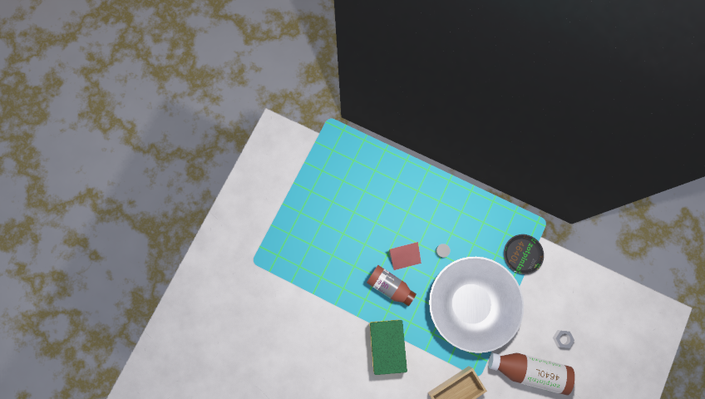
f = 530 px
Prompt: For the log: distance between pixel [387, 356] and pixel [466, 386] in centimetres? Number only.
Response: 17.1

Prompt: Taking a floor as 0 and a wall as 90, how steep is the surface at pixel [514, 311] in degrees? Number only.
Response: 54

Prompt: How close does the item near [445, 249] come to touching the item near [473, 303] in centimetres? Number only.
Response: 2.6

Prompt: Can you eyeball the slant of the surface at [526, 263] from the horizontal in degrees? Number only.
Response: 0

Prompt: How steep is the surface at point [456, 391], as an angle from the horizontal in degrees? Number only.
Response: 0

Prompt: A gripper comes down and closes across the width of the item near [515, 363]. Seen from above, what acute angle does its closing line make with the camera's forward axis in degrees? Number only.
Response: 14

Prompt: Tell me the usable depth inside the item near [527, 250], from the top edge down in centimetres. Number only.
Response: 0.9

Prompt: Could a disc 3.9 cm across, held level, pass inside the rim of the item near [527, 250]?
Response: yep

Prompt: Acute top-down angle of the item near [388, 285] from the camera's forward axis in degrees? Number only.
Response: 57

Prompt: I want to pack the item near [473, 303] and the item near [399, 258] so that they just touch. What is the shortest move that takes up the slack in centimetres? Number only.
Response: 5.6

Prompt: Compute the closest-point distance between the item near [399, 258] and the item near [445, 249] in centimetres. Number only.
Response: 3.4

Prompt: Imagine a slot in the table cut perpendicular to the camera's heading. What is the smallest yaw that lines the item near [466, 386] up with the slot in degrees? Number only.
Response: 31

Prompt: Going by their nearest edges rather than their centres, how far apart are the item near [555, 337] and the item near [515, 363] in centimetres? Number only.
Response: 3.2

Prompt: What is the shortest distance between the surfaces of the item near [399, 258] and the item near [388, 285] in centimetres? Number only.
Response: 1.6

